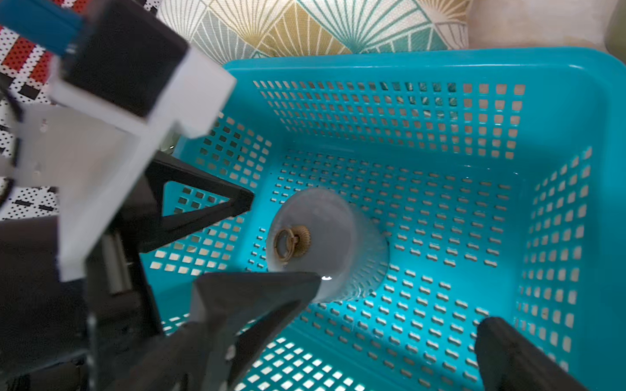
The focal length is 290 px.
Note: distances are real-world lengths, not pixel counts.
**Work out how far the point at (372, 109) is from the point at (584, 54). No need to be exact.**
About 6 inches

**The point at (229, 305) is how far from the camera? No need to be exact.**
About 5 inches

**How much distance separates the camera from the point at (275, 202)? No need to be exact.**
About 14 inches

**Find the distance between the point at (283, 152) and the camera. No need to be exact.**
About 15 inches

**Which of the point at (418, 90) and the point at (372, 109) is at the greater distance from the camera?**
The point at (372, 109)

